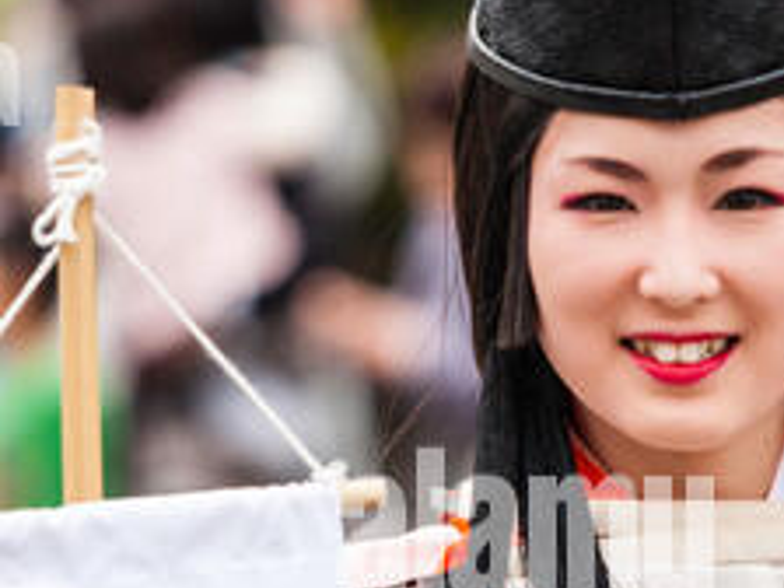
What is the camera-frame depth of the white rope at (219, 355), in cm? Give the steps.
Edge pixels: (96, 218), (324, 477)
Real size parallel to the image plane ~ 27.0 cm
Size in the image = sqrt((324 - 96)**2 + (477 - 218)**2) = 345 px
Focal length ~ 4720 px
Distance from the camera = focal length * real size / size in the image = 4720 * 27.0 / 345 = 369.4 cm
